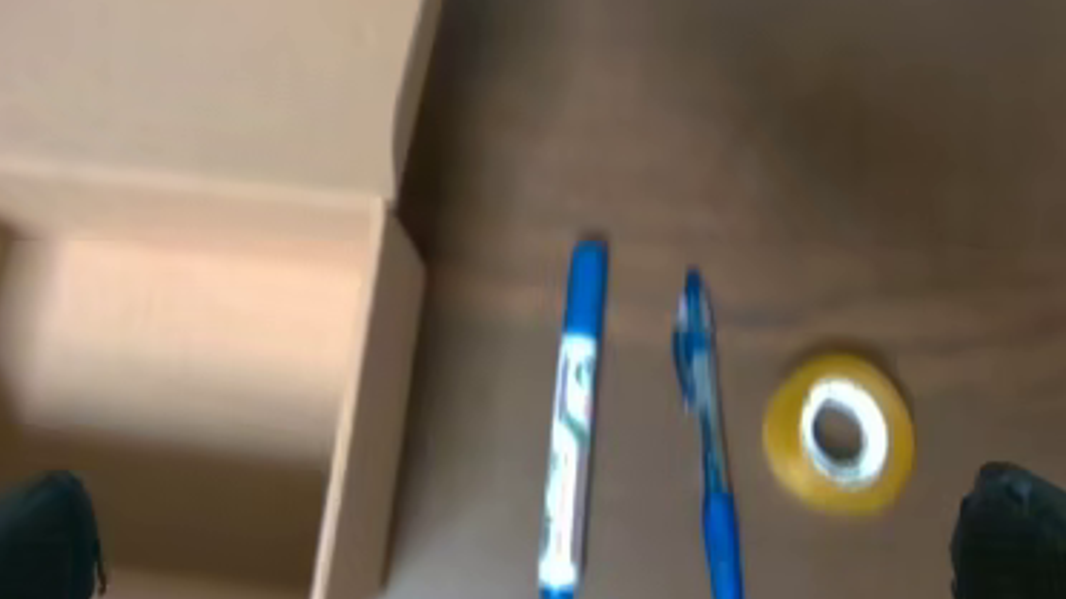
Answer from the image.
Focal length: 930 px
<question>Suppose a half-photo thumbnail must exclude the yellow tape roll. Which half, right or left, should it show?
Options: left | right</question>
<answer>left</answer>
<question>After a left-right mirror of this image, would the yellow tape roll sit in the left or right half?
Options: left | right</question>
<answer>left</answer>
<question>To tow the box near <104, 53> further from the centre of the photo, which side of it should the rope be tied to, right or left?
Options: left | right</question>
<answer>left</answer>
